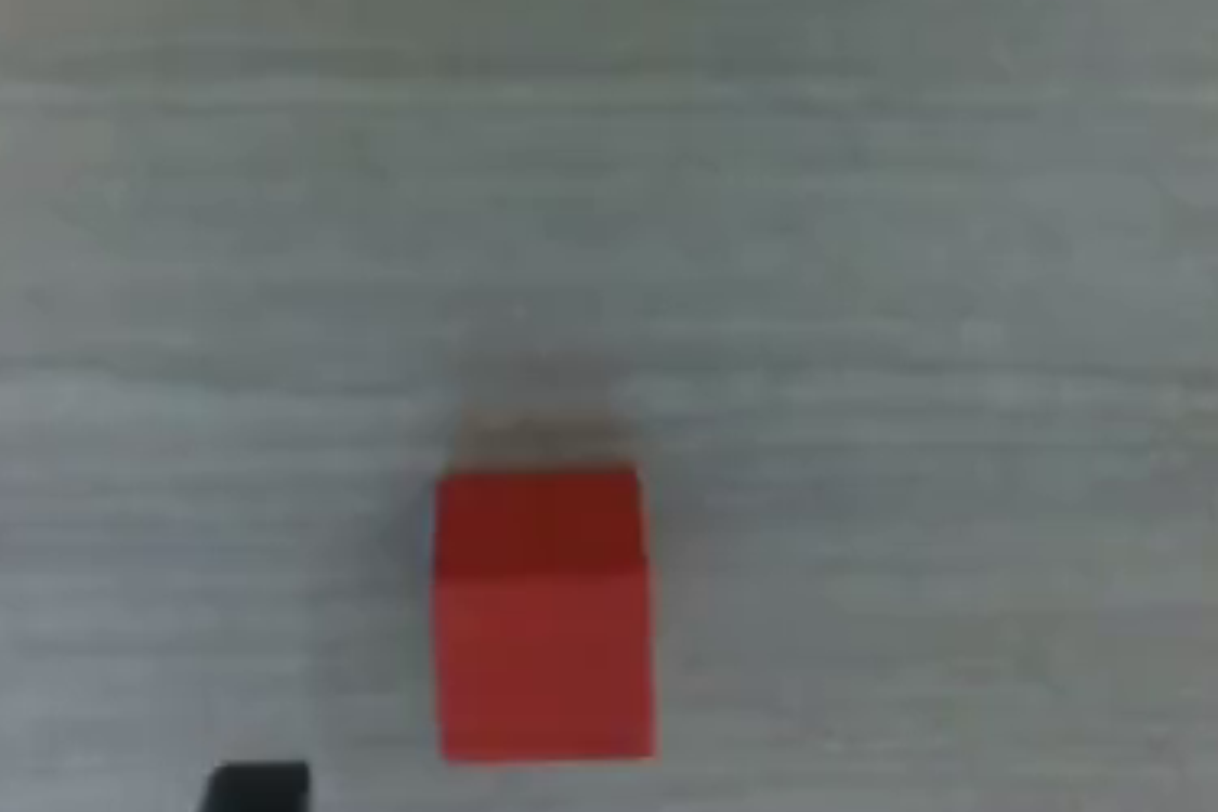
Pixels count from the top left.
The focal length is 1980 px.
- true width of the red cube at pixel (544,618): 2.5cm.
